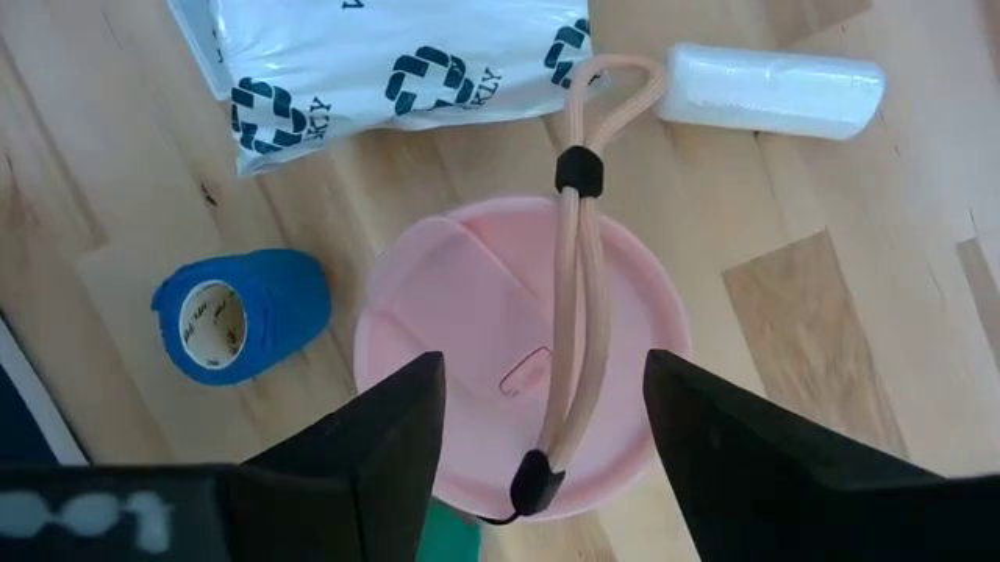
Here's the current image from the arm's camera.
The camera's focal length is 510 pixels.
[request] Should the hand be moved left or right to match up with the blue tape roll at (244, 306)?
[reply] Left.
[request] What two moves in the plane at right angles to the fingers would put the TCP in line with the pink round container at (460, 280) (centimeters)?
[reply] 2.1 cm left, then 1.3 cm up.
